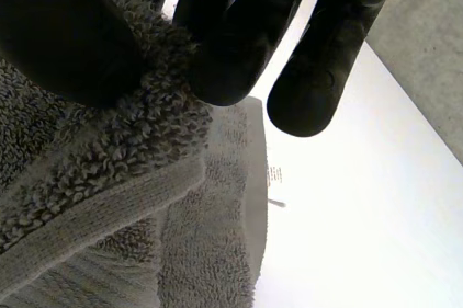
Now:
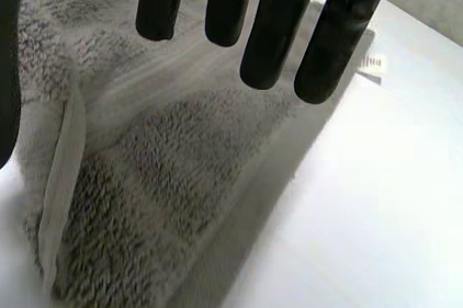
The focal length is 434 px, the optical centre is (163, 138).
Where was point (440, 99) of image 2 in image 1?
[453, 276]
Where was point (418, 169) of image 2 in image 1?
out of view
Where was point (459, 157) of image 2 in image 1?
out of view
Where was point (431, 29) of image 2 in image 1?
out of view
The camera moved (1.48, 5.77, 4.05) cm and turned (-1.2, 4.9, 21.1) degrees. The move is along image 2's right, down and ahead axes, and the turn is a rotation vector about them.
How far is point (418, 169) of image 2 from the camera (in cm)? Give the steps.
Same point in image 1: out of view, so can't triangulate
Depth ≈ 27.9 cm
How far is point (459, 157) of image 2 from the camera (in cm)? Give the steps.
Same point in image 1: out of view, so can't triangulate
Depth ≈ 31.3 cm
